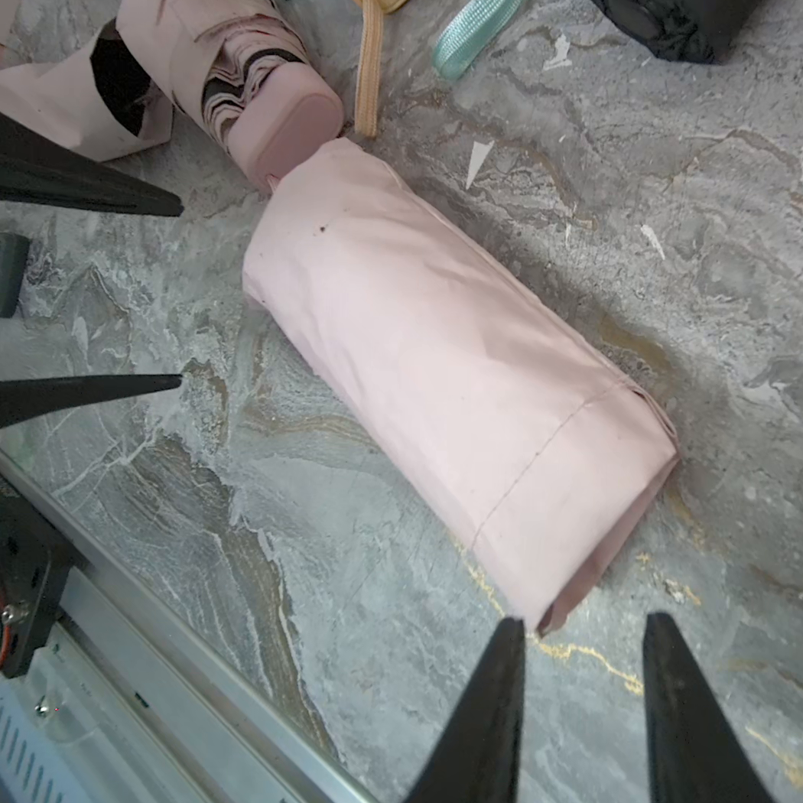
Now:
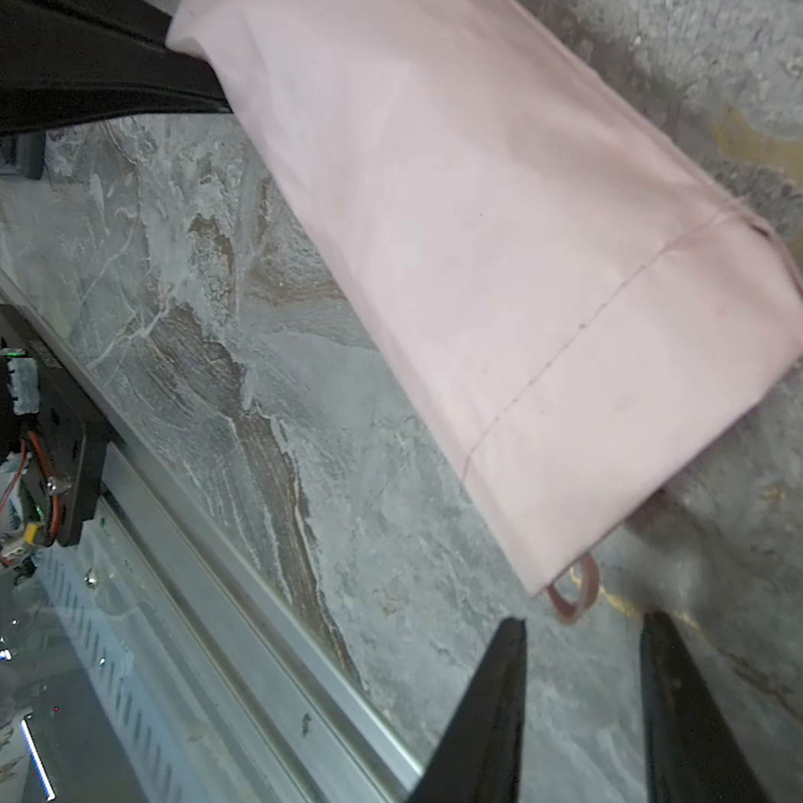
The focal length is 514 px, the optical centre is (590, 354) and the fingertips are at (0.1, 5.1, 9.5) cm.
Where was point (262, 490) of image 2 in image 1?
[246, 596]
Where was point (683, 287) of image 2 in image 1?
[596, 425]
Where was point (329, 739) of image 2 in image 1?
out of view
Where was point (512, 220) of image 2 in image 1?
[490, 393]
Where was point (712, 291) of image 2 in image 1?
[613, 426]
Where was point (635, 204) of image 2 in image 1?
[565, 379]
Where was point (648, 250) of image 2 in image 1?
[574, 405]
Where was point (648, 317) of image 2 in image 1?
[577, 444]
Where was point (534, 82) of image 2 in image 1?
[499, 310]
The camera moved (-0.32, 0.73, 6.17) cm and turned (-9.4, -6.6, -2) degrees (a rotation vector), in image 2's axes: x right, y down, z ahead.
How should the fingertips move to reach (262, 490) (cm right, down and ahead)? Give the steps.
Match in image 1: (246, 596)
Lens distortion: small
With the camera's turn undone = (246, 596) rotated by (9.4, 6.6, 2) degrees = (336, 478)
Disparity in x = 336 - 262 = 74 px
Pixels from centre = 336 - 590 = -254 px
Depth = (focal length * move right - pixels from centre * move ahead) / disparity = (514 * (-0.32) - (-254) * 6.17) / 74 = (-164.48 - (-1567.18)) / 74 = 1402.7 / 74 = 19.0 cm
Right of the camera ~ -12.1 cm
Down from the camera ~ 4.7 cm
Offset = (right, down, depth) - fingertips = (-12.1, 4.7, 19.0) - (0.1, 5.1, 9.5) = (-12.2, -0.4, 9.5) cm
Between the fingers? no
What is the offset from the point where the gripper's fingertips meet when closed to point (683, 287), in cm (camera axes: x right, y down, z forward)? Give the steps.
Match in image 1: (596, 425)
Lens distortion: small, but non-square pixels can throw off triangulation
Estimated depth ~ 7.9 cm
Right of the camera = (x - centre x) * depth / focal length = (683 - 590) * 7.9 / 514 = 1.4 cm
Down from the camera = (y - centre y) * depth / focal length = (287 - 354) * 7.9 / 514 = -1.0 cm
Offset = (right, down, depth) - fingertips = (1.4, -1.0, 7.9) - (0.1, 5.1, 9.5) = (1.3, -6.1, -1.6) cm
Between the fingers? no
